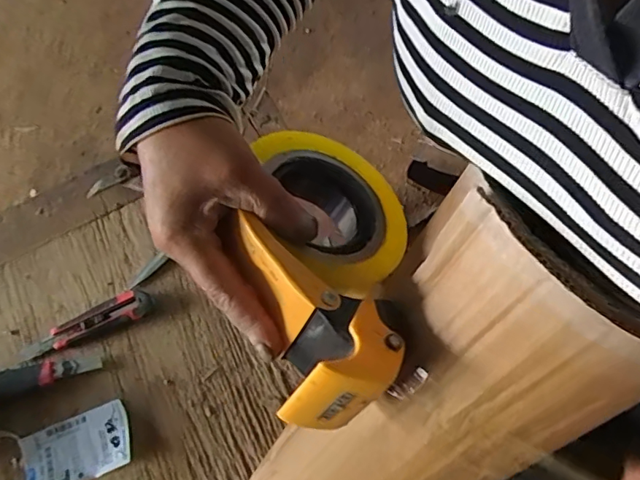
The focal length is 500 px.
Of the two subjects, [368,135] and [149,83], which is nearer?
[149,83]

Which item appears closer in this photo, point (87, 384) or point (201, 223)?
point (201, 223)

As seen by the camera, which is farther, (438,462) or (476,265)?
(438,462)

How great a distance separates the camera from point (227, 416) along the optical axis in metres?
0.600

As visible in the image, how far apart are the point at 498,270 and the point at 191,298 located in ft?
1.647

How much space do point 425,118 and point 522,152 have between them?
6.2 centimetres

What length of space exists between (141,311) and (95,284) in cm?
8.0

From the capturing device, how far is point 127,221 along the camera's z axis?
0.698 m

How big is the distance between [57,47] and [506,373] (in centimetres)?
182.2

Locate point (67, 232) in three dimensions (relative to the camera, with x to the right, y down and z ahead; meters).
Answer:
(-0.348, -0.011, 0.693)

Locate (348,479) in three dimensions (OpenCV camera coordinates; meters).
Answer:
(0.018, 0.153, 0.321)

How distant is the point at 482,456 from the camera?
262mm

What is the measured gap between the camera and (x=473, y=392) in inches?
9.48

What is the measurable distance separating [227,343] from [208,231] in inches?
15.46

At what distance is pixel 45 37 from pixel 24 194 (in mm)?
533

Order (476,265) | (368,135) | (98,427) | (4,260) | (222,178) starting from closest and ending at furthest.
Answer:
(476,265)
(222,178)
(98,427)
(4,260)
(368,135)

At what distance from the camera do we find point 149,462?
580mm

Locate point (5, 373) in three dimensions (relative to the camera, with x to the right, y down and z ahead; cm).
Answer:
(-38.5, 16.4, 61.5)

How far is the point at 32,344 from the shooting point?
63.4cm

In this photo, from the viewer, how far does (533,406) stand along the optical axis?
0.760 feet

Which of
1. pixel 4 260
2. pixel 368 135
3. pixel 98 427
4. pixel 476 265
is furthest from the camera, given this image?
pixel 368 135

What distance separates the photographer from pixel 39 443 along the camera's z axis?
587 mm

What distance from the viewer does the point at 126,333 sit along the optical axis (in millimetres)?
638
